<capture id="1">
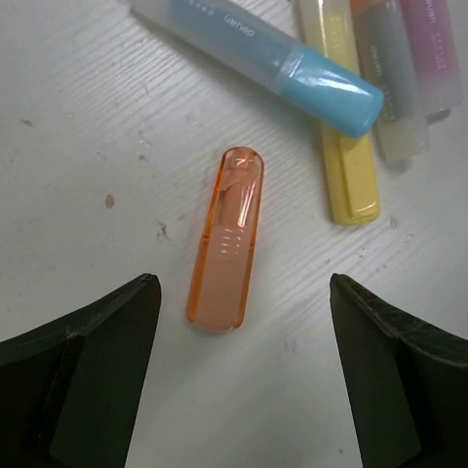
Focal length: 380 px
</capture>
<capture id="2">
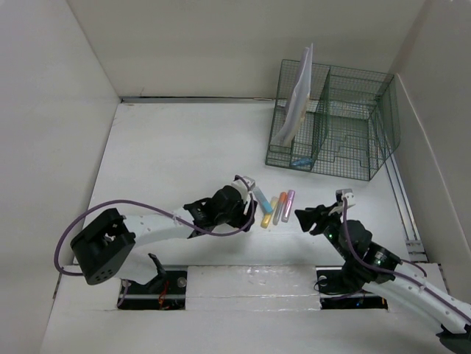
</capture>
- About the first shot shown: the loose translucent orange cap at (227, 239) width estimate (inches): 1
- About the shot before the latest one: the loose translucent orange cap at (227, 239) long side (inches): 3
